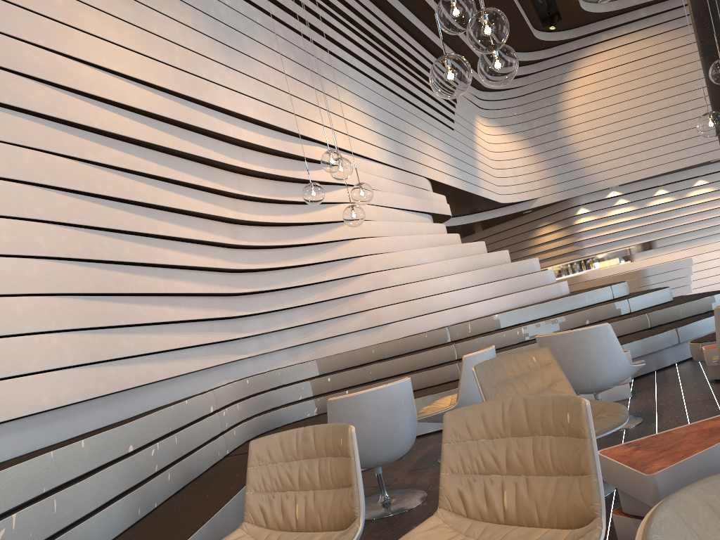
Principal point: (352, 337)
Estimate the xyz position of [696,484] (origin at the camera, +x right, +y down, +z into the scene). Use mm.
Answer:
(549, 236, 991)

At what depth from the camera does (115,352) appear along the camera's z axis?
3.44 m

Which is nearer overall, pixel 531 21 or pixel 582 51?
pixel 531 21

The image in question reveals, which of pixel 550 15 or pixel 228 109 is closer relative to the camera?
pixel 228 109

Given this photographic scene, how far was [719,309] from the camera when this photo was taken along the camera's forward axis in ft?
11.7

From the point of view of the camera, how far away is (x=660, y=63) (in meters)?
12.4

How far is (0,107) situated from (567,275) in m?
13.4

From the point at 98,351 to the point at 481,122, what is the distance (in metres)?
10.9

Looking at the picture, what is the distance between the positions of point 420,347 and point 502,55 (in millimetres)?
4029

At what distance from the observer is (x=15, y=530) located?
2414 millimetres

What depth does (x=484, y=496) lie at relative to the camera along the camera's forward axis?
213cm

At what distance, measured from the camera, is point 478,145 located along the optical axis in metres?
11.8

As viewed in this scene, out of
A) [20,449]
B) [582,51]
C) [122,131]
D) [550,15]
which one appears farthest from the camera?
[582,51]

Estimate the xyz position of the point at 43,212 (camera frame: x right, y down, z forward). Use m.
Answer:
(-1.51, -0.61, 3.03)

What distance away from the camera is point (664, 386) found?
17.7ft

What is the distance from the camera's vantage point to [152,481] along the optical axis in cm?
357

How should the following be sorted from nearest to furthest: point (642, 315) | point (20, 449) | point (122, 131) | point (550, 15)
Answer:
point (20, 449), point (122, 131), point (642, 315), point (550, 15)

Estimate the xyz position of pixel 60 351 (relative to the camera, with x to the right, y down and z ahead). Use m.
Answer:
(-1.41, 0.07, 2.99)

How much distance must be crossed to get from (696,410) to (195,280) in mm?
3677

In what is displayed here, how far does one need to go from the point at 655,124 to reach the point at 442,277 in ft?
28.1

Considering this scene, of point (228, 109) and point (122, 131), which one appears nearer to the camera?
point (122, 131)

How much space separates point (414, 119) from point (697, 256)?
28.7 ft

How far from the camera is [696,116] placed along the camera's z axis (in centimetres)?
1236
